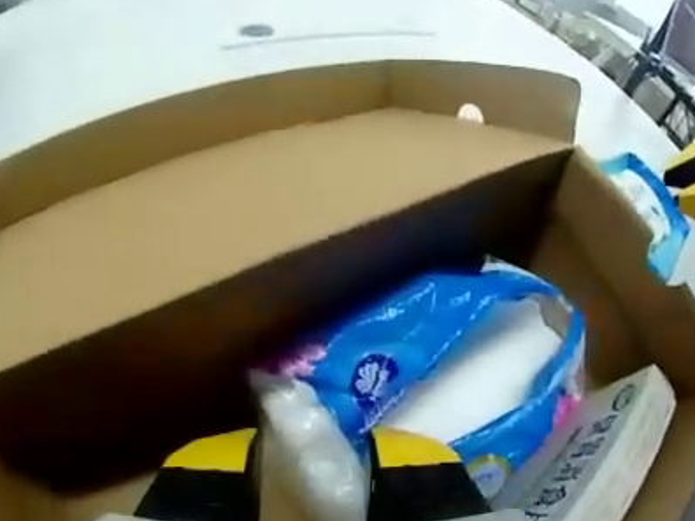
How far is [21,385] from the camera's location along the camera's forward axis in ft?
0.22

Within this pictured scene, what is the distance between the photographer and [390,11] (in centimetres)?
45.0

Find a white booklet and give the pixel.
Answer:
[599, 455]

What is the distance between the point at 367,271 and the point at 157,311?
0.226 ft

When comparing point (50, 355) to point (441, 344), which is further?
point (441, 344)

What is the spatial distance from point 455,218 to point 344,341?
0.06 m

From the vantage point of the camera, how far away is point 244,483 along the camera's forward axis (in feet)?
0.24

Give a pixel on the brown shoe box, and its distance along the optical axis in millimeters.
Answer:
[178, 227], 114 millimeters

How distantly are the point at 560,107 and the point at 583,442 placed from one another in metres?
0.17

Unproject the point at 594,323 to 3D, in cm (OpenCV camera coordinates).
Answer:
(14.5, 3.6, 18.0)

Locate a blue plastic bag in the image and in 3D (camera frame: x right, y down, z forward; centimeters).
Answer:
(450, 351), at (4.0, 3.5, 13.6)

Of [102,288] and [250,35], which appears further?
[250,35]

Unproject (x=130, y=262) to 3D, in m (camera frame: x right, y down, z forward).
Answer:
(-0.065, 0.000, 0.097)

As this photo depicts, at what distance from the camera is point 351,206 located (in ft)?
0.37

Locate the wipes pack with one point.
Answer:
[653,209]

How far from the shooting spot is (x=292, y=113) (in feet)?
0.76

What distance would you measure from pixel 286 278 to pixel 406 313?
0.06 metres

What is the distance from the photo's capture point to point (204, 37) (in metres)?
0.33

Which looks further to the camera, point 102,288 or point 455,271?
point 455,271

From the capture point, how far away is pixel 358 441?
11.6 cm

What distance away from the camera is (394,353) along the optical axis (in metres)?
0.13
